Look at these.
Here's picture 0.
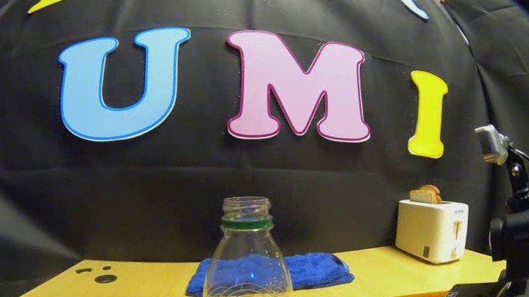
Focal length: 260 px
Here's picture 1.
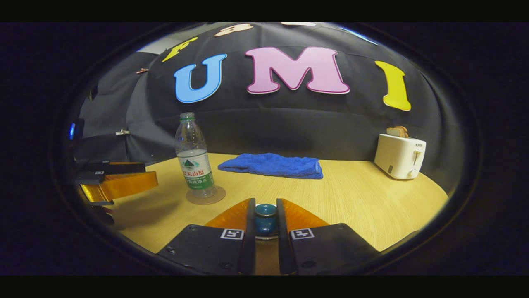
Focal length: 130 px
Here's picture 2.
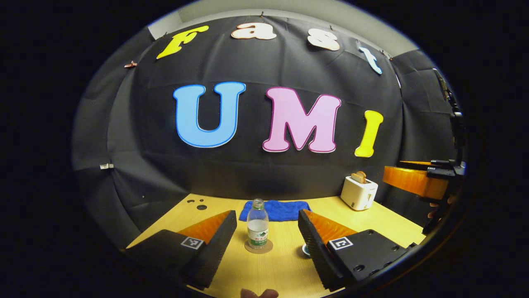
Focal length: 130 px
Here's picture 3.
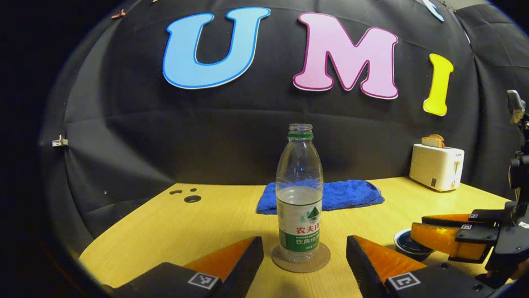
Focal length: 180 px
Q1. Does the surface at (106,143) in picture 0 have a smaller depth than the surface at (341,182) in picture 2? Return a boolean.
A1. true

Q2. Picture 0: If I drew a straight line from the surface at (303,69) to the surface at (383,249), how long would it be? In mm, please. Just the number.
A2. 573

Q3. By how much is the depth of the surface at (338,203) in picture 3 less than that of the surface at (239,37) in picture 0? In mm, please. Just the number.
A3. 147

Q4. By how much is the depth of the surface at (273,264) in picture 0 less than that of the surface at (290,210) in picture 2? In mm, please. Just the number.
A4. 465

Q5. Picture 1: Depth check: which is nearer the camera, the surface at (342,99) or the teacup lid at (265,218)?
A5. teacup lid at (265,218)

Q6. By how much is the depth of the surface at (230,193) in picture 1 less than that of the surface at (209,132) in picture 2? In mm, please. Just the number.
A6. 226

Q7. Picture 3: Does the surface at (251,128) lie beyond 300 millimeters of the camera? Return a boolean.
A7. true

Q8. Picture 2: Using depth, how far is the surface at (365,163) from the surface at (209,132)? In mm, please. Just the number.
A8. 814

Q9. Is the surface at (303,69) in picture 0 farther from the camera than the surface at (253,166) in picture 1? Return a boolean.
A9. true

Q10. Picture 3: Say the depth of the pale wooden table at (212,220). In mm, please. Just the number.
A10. 379

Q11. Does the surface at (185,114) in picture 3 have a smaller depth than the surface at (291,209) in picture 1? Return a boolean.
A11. false

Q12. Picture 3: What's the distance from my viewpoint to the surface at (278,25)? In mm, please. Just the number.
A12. 378

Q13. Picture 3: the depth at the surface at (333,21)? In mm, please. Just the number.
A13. 363

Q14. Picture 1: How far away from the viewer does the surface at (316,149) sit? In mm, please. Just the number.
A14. 470

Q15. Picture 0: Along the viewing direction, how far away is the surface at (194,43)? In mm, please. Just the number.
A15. 530

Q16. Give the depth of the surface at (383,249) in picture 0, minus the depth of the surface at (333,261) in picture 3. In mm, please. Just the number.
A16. 391

